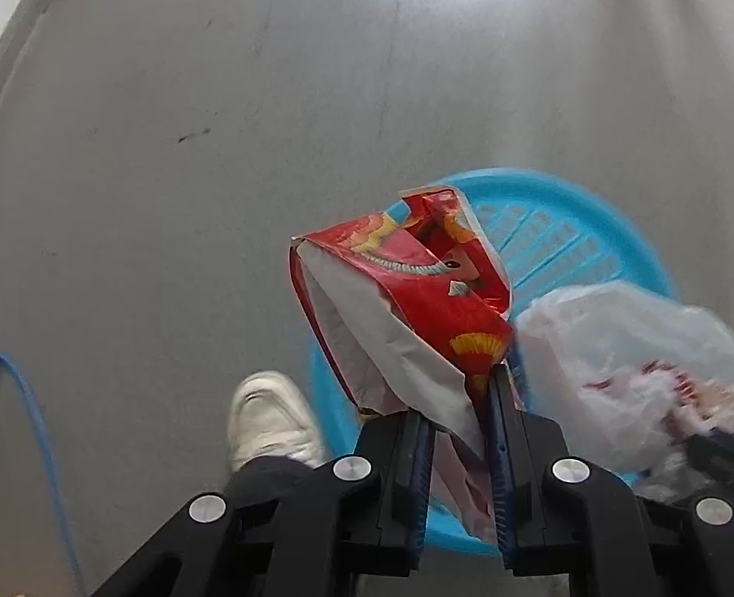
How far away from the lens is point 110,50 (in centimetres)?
61.1

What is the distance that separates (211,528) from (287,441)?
1.360 ft

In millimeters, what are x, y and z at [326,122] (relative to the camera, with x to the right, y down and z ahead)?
(-60, -230, 589)

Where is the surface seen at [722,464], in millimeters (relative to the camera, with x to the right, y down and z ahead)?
(143, 73, 144)

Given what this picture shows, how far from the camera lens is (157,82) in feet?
1.97

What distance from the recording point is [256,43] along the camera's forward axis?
0.61 metres

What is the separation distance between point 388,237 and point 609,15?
813 mm

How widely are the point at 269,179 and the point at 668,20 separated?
0.79 m

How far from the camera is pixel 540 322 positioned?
219mm

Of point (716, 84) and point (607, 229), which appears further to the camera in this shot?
point (716, 84)

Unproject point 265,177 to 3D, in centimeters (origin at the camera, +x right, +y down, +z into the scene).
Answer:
(-13.3, -15.1, 57.6)

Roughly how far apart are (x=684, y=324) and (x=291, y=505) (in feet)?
0.77

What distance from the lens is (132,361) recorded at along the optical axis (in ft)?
1.76

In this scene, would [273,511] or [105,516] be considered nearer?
[273,511]

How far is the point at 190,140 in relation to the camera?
58.4 centimetres

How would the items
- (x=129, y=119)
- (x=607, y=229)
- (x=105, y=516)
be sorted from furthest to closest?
(x=129, y=119) → (x=105, y=516) → (x=607, y=229)

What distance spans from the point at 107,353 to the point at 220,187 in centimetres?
26.0

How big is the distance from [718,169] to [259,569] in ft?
2.71

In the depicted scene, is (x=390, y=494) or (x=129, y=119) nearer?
(x=390, y=494)

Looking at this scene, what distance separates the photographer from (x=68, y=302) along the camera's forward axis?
0.55 meters

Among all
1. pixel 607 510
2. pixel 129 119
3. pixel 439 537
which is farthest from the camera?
pixel 129 119

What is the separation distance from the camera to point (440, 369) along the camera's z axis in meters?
0.11

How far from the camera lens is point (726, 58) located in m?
0.63
